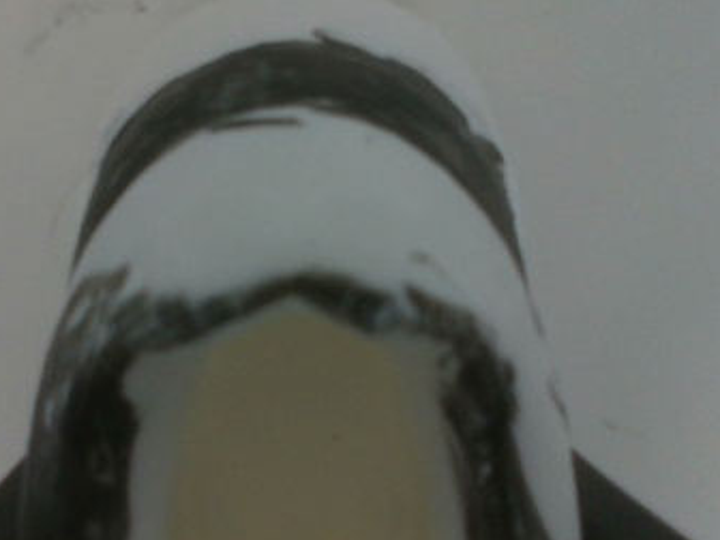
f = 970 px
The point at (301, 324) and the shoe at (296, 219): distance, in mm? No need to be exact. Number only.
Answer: 9
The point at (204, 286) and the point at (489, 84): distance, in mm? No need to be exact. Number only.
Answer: 72
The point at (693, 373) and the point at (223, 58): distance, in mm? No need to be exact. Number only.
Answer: 85
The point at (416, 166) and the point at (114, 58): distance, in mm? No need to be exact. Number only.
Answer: 47
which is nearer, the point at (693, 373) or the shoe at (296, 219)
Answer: shoe at (296, 219)
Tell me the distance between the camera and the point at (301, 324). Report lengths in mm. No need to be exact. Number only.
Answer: 83
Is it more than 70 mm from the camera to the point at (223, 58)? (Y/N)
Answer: Y
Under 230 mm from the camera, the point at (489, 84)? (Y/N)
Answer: Y
